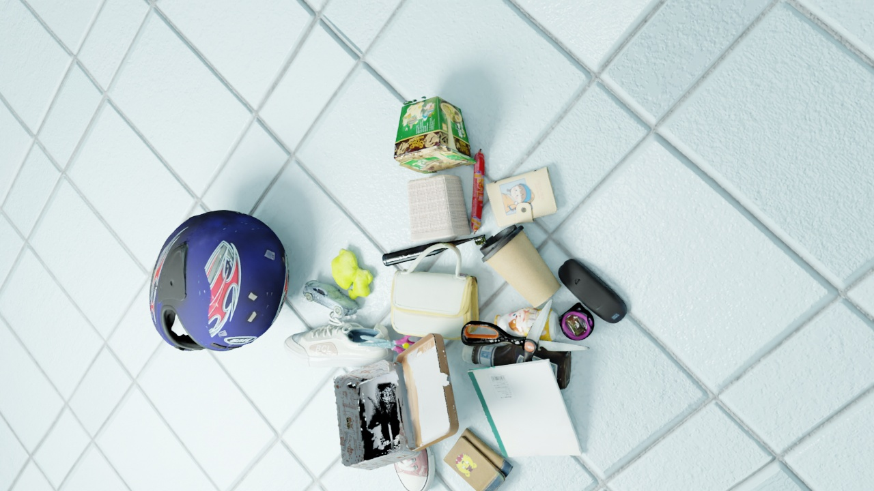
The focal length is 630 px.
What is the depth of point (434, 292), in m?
1.13
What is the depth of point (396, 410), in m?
1.07
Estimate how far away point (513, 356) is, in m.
1.11
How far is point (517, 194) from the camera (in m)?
1.09
